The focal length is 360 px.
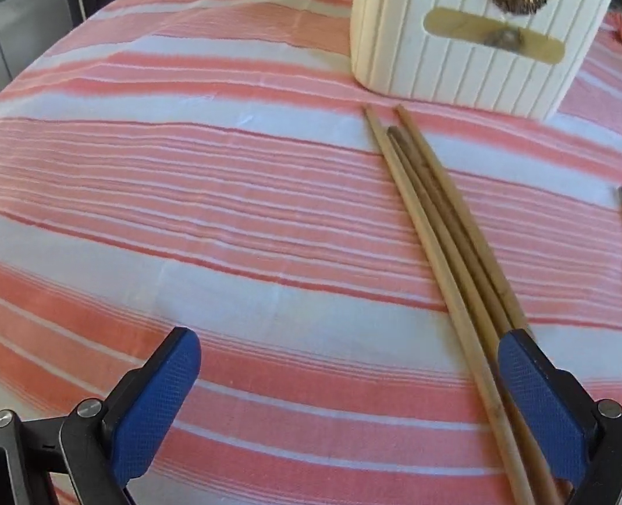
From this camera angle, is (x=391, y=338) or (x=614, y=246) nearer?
(x=391, y=338)

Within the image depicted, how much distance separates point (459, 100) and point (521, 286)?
0.131 meters

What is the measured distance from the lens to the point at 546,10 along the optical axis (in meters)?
0.136

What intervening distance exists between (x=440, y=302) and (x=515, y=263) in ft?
0.145

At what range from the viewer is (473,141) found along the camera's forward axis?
7.36 inches

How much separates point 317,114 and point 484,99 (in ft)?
0.366

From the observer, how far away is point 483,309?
0.421ft

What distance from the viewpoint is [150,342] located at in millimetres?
122

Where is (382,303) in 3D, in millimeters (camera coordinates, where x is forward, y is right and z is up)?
(134, 27, -20)

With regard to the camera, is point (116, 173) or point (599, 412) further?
point (116, 173)

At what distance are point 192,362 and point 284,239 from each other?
64 millimetres

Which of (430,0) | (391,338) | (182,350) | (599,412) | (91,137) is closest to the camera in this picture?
(599,412)

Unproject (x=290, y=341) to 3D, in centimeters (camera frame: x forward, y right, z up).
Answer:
(12.5, -0.8, -3.1)

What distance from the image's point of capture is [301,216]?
0.154m

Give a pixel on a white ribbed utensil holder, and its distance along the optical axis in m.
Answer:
(477, 20), 0.153 m

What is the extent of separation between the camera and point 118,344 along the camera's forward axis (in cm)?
12.1

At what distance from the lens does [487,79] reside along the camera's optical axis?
0.610ft

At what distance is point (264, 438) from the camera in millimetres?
107
